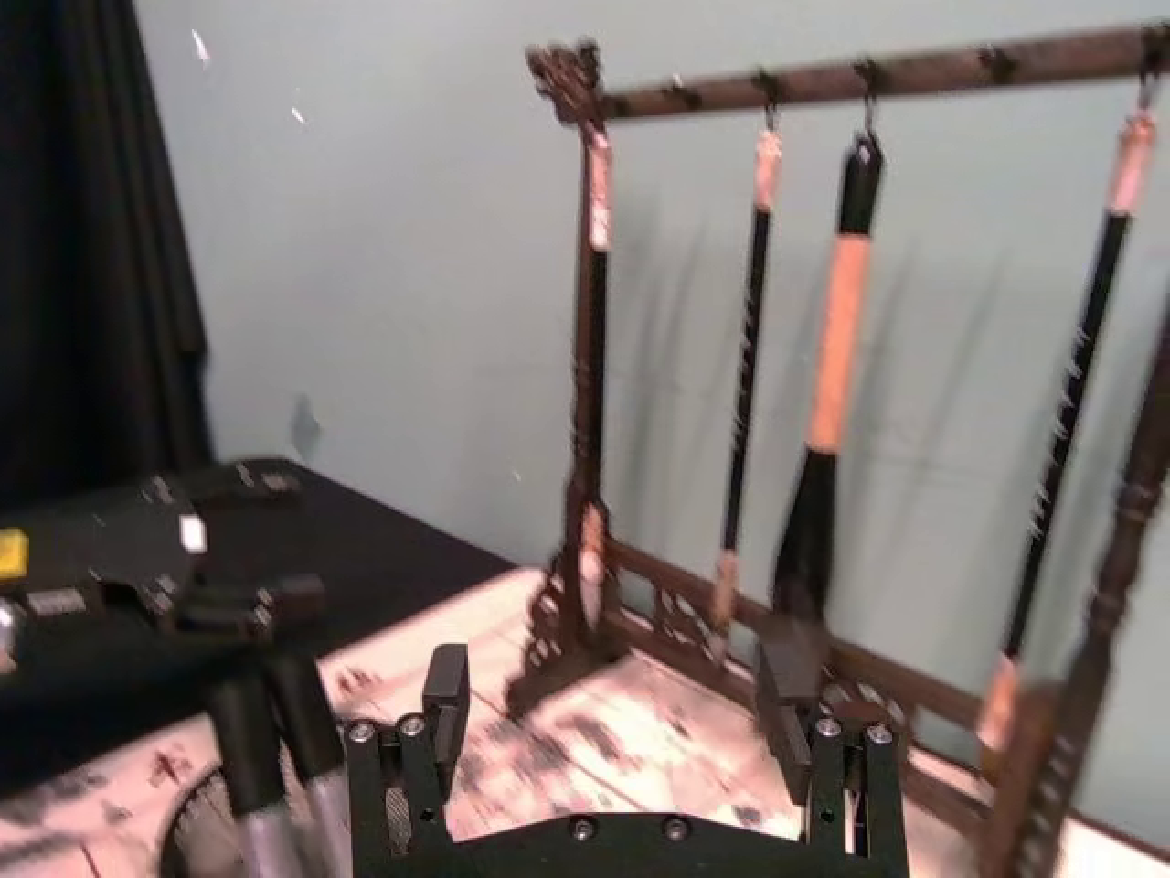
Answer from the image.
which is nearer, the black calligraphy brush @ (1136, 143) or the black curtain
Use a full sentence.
In the comparison between the black calligraphy brush @ (1136, 143) and the black curtain, the closer to the camera is the black calligraphy brush.

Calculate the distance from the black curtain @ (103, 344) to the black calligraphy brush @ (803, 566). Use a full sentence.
In the real scene, the black curtain @ (103, 344) and the black calligraphy brush @ (803, 566) are separated by 91.6 centimetres, point to point.

